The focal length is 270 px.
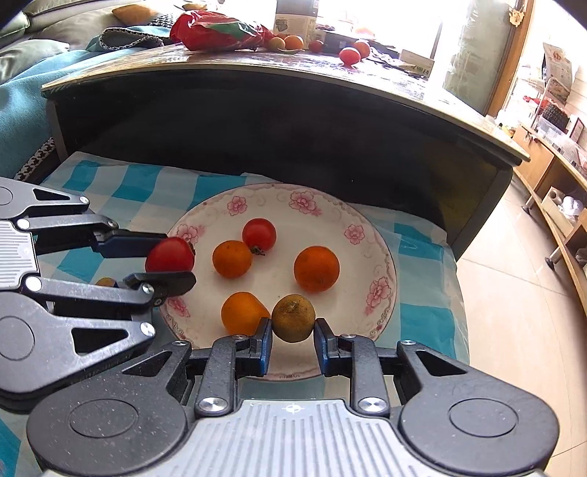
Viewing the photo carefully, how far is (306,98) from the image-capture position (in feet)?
0.674

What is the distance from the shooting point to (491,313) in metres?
0.562

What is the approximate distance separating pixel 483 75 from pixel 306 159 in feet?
8.716

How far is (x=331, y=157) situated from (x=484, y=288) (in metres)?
0.636

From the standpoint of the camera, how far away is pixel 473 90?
67.43 inches

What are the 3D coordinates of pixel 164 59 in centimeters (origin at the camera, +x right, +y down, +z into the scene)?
(-14.1, -21.6, 21.1)

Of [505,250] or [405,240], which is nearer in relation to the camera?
[405,240]

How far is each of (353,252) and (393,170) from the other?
0.097 m

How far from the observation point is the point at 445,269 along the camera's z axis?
23.9 cm

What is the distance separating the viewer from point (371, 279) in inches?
7.98

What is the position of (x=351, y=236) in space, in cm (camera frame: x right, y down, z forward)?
(5.0, -2.0, 22.9)

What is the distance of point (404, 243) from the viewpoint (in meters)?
0.246

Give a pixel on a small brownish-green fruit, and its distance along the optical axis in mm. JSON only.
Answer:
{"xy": [293, 317], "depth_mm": 127}

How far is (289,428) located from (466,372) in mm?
55

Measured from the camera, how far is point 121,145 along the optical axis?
0.915 feet

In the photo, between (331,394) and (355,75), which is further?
(355,75)

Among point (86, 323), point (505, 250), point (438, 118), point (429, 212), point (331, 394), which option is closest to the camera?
point (86, 323)

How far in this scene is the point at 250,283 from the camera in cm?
20.7
